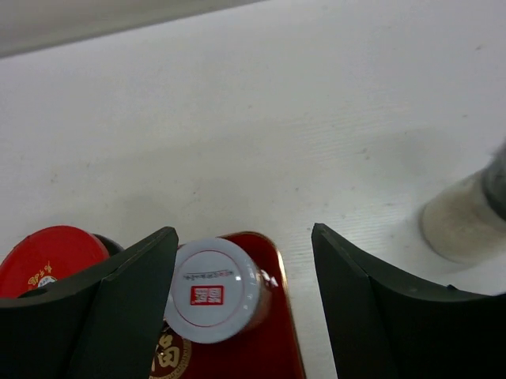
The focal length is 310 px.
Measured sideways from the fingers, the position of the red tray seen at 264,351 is 1.3 cm to the right.
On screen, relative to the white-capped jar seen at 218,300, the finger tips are higher.
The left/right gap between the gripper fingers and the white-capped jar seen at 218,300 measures 1.6 cm to the left.
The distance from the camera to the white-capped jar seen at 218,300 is 18.0 cm.
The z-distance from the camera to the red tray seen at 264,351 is 25.4 cm.
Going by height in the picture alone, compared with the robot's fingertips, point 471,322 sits lower.
